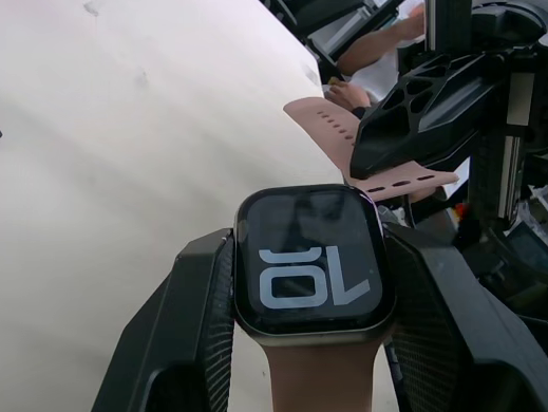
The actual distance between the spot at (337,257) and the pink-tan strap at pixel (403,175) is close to 3.7 cm.
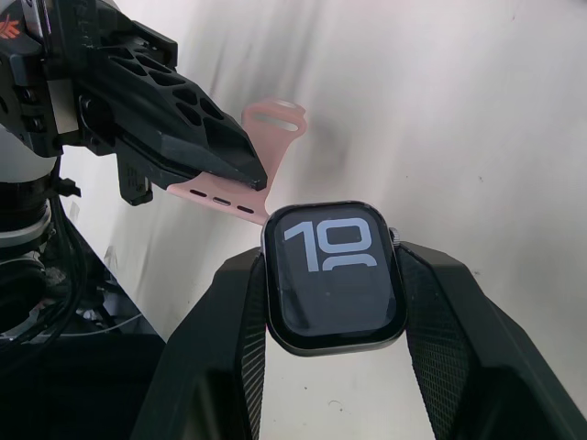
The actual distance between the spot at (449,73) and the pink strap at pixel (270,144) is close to 8.1 cm.
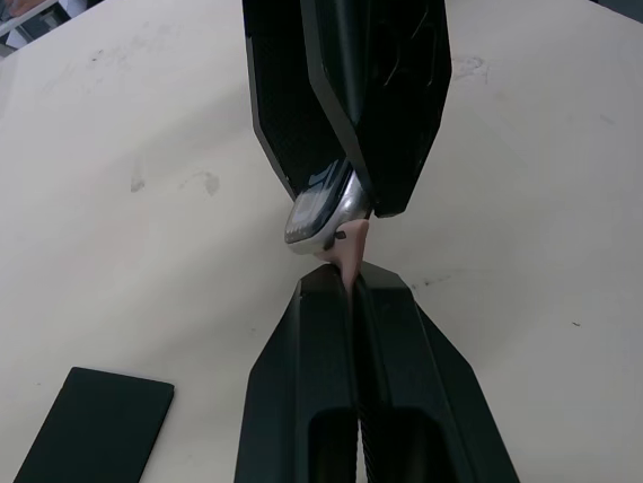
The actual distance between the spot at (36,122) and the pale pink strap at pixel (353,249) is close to 39.4 cm.
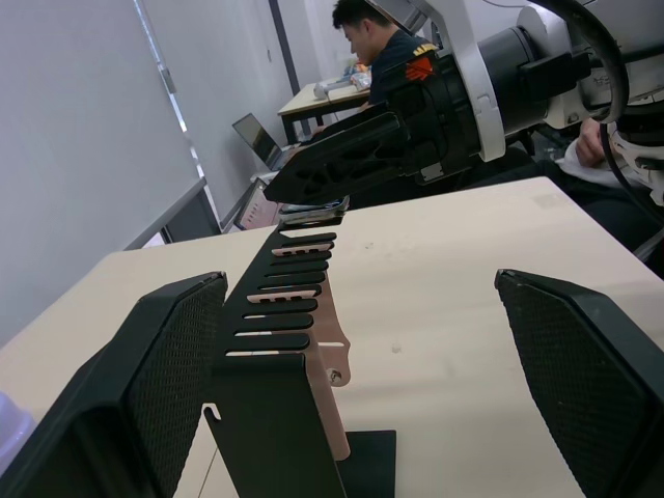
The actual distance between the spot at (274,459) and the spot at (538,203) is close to 53.5 cm.
